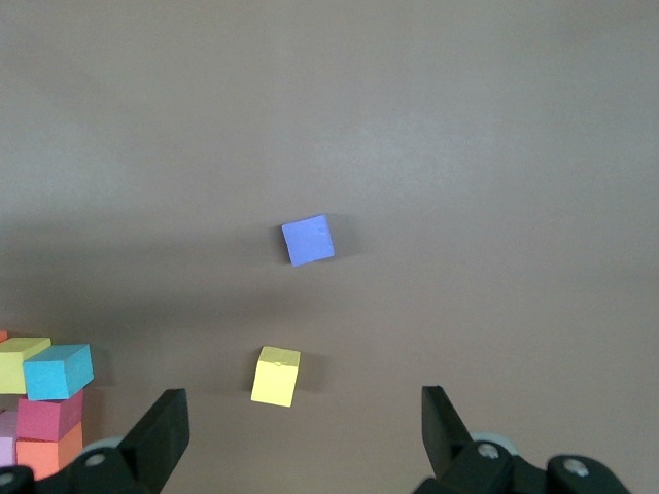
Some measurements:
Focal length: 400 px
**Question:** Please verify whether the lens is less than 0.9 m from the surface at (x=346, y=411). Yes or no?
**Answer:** yes

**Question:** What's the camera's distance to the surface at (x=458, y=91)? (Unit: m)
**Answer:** about 0.574 m

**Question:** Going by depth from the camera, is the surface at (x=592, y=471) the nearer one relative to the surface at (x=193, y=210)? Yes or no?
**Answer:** yes

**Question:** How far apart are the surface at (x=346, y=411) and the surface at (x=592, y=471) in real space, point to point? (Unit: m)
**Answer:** about 0.588 m

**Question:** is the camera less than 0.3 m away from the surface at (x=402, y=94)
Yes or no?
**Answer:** no

